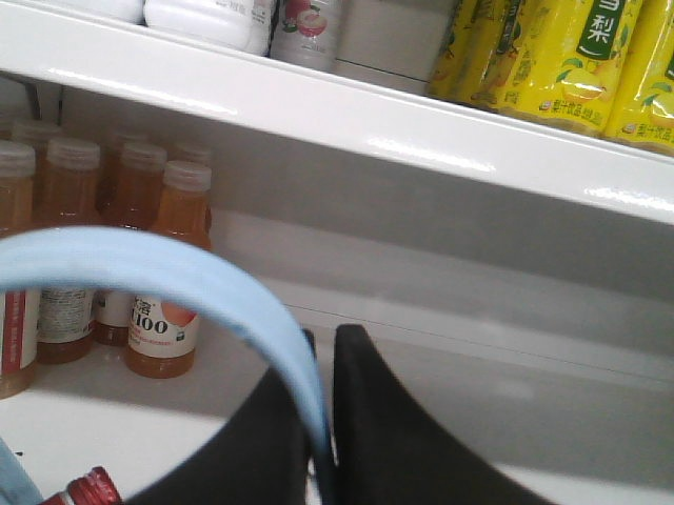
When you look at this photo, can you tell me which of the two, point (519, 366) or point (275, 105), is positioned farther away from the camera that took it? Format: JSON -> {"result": "point (519, 366)"}
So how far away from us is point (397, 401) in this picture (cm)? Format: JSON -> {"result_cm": 8.4}
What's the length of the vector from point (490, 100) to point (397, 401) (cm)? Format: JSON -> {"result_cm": 33.3}
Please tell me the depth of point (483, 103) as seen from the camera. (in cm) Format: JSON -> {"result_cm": 38.4}
